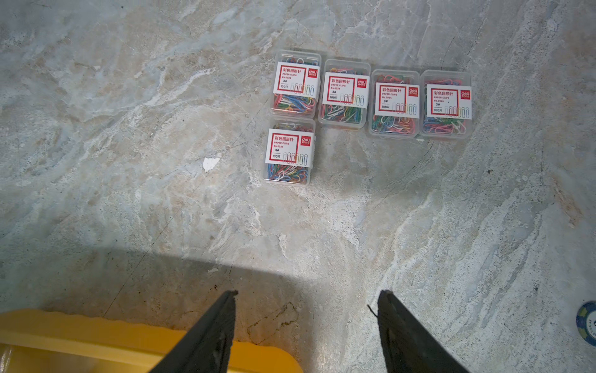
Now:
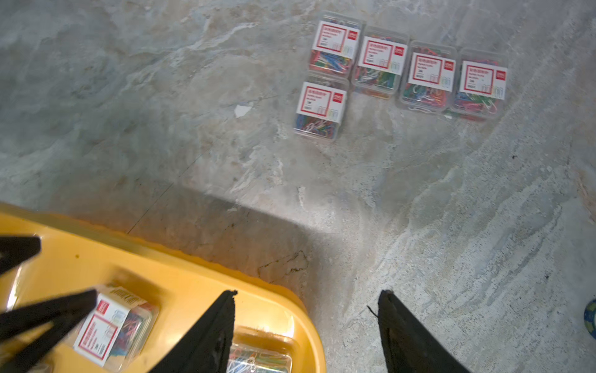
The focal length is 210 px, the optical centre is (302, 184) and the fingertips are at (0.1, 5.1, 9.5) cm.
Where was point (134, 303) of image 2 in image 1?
out of view
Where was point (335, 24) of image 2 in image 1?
[293, 63]
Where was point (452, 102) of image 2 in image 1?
[421, 128]
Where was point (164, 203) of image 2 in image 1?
[141, 274]
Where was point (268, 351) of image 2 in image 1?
out of view
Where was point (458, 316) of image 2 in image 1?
[455, 343]
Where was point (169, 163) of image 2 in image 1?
[141, 230]
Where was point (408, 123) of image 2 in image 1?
[381, 152]
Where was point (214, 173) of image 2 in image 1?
[189, 234]
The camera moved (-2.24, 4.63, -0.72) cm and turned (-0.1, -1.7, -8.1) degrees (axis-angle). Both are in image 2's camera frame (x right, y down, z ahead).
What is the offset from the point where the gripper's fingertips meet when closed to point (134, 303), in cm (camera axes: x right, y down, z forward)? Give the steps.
Match in image 1: out of view, so can't triangulate
Depth: about 20.6 cm
Right of the camera: about -16.5 cm
Down from the camera: about 10.9 cm
Offset = (right, down, depth) - fingertips = (-16.5, 10.9, 20.6) - (0.1, 5.1, 9.5) = (-16.6, 5.8, 11.1) cm
Between the fingers? no
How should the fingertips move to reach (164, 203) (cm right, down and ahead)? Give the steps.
Match in image 1: (141, 274)
Lens distortion: small, but non-square pixels can throw off triangulation
Depth: about 24.3 cm
Right of the camera: about -16.0 cm
Down from the camera: about 2.0 cm
Offset = (right, down, depth) - fingertips = (-16.0, 2.0, 24.3) - (0.1, 5.1, 9.5) = (-16.1, -3.1, 14.8) cm
Between the fingers? no
